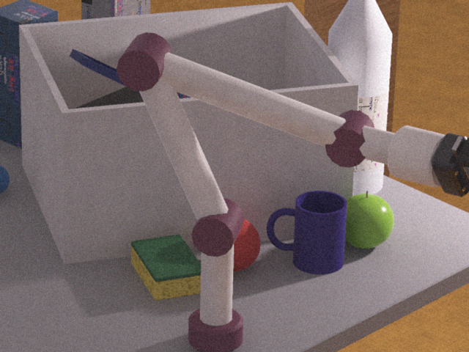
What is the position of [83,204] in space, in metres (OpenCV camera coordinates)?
(-0.198, 0.037, 2.758)

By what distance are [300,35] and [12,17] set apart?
415 millimetres

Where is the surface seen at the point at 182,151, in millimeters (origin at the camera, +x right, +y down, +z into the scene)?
(-61, -29, 2493)

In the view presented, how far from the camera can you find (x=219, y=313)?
258.1 centimetres

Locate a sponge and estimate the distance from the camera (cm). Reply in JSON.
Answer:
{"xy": [166, 267], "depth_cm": 271.9}

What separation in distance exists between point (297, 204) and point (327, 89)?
0.158m

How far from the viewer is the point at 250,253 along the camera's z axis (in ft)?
9.027

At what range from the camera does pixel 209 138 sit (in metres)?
2.766

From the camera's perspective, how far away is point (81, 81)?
3.002 meters

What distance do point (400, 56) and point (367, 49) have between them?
2.542 metres

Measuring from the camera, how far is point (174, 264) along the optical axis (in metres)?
2.727

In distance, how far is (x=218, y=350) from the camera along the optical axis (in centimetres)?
258.7

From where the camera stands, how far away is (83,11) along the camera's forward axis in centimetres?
325.1

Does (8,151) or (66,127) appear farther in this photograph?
(8,151)

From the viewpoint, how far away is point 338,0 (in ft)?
14.198

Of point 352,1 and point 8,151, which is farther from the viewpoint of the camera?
point 8,151

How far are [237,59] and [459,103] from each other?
217.2 cm

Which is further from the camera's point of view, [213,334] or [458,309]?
[458,309]
